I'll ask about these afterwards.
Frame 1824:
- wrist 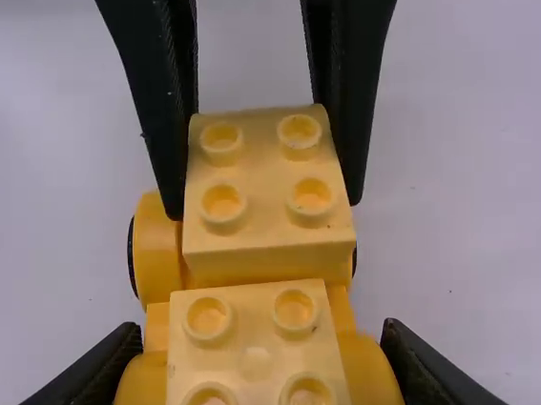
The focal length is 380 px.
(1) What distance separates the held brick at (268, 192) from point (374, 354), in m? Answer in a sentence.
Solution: They're about 0.039 meters apart.
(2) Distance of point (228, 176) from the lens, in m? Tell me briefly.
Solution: Approximately 0.081 meters.
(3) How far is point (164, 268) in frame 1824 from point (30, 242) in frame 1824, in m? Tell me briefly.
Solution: About 0.074 meters apart.
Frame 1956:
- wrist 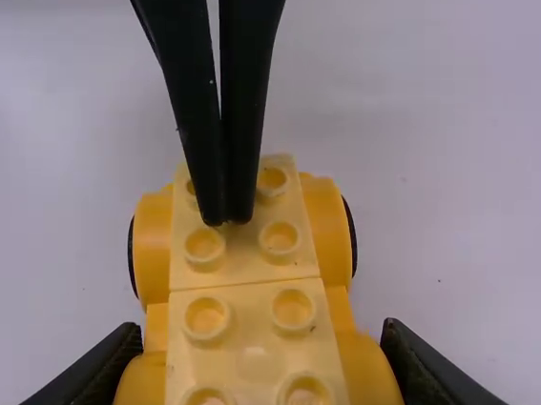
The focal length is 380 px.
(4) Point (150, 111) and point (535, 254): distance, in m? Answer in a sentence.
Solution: The distance is about 0.163 meters.
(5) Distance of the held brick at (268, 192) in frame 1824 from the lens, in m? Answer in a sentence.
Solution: The camera is 0.079 meters from the held brick at (268, 192) in frame 1824.
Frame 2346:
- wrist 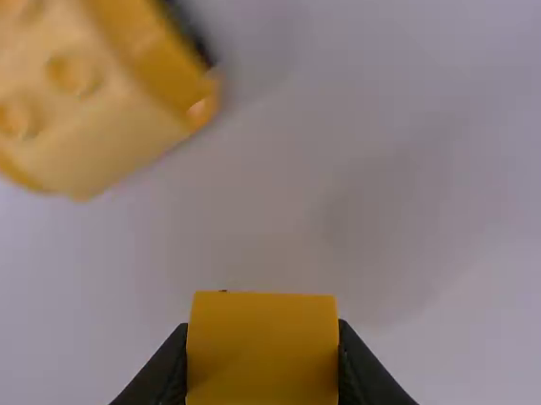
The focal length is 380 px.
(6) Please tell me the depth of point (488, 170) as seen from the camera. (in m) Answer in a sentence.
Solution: It's roughly 0.119 meters from the lens.
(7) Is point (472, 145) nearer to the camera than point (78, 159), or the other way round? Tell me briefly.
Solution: Point (78, 159), by the look of it.
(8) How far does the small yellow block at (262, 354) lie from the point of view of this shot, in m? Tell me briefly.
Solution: 0.079 meters from the camera.
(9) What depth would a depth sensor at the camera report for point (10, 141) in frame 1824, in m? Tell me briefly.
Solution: 0.162 meters.
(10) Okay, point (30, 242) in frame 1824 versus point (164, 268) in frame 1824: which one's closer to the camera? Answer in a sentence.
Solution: Point (164, 268) in frame 1824 is nearer the lens.
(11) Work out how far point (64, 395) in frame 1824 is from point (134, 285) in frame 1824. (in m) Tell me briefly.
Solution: Somewhere around 0.038 meters.
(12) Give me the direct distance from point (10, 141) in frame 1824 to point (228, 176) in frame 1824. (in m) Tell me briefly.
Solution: Somewhere around 0.136 meters.
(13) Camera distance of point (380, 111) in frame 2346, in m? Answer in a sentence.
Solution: That's 0.111 meters.
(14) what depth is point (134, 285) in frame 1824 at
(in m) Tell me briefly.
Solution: Around 0.095 meters.
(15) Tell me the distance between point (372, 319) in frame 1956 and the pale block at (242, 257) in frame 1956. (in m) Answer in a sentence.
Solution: It comes to 0.055 meters.
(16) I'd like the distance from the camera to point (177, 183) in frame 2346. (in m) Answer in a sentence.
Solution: Its depth is about 0.118 meters.
